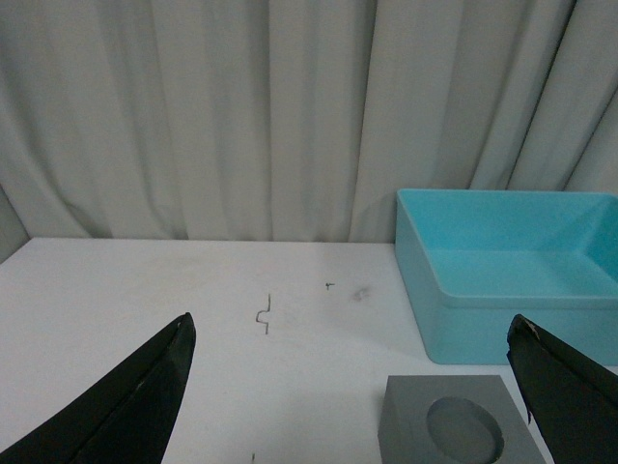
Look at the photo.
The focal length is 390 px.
Operator: does the gripper need to shift left to line up with the round-recess cube
Robot: no
Operator: Tell me the along-axis distance from the gripper's tips to the round-recess cube. Report lengths in centimeters. Round it.
Robot: 9 cm
Operator: in gripper frame, up/down to the round-recess cube in centimeters? Round it.
Robot: down 19 cm
